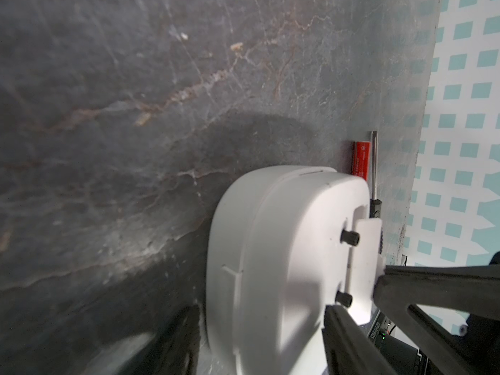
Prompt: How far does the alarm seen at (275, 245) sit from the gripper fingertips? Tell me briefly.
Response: The distance separating the alarm seen at (275, 245) from the fingertips is 0.036 m.

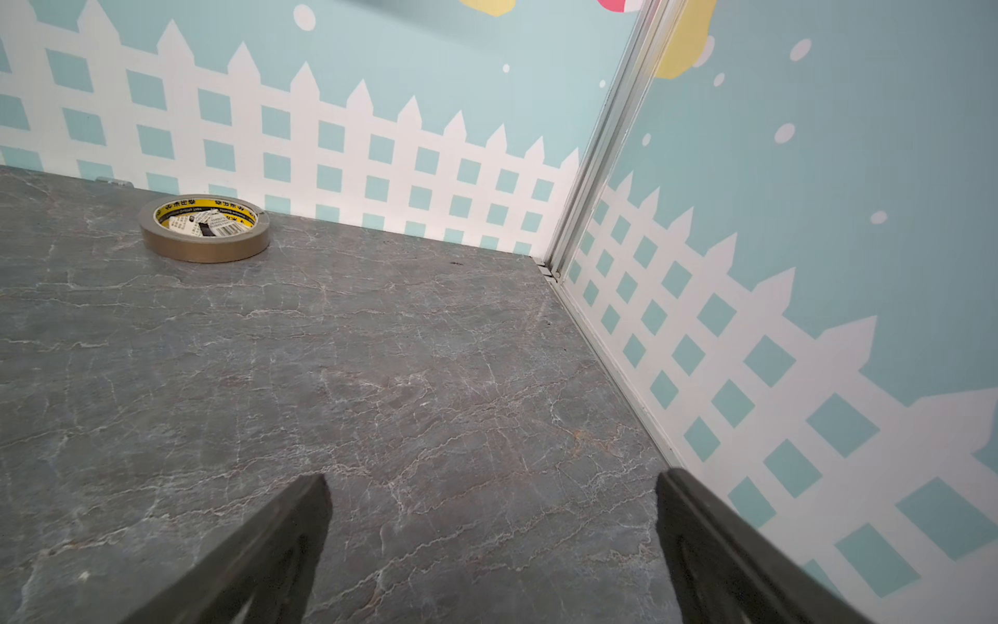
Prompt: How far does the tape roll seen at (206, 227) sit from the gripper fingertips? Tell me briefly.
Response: The distance separating the tape roll seen at (206, 227) from the fingertips is 0.392 m.

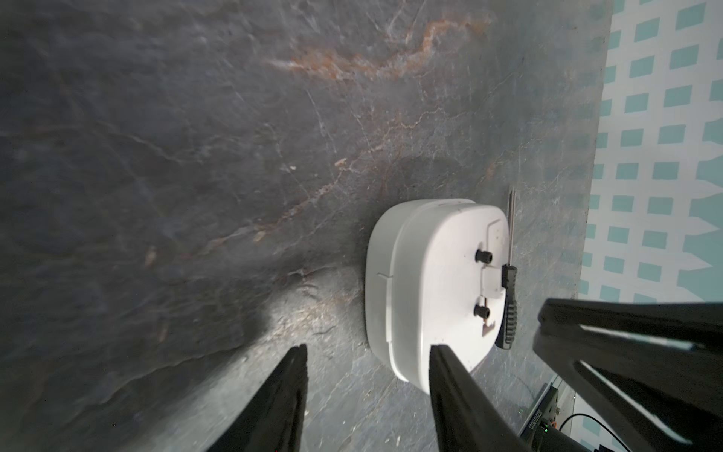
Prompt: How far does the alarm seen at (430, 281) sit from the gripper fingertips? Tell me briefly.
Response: The distance separating the alarm seen at (430, 281) from the fingertips is 0.041 m.

